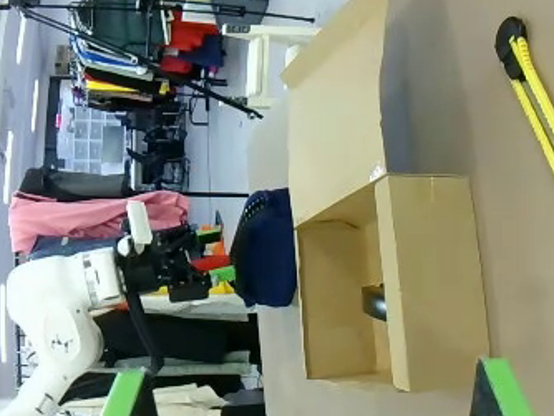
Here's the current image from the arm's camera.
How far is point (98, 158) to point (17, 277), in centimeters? Approximately 470.8 centimeters
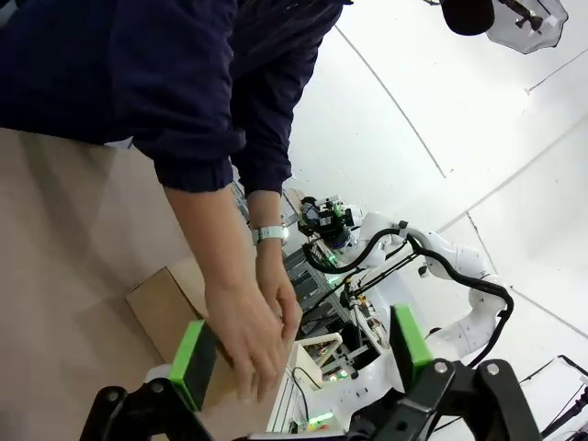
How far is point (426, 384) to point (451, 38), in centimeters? Approximately 487.8 centimeters
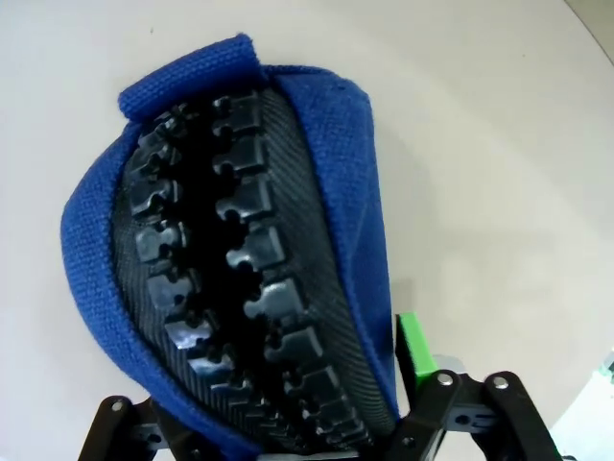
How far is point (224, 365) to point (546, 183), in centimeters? Approximately 18.3 centimeters
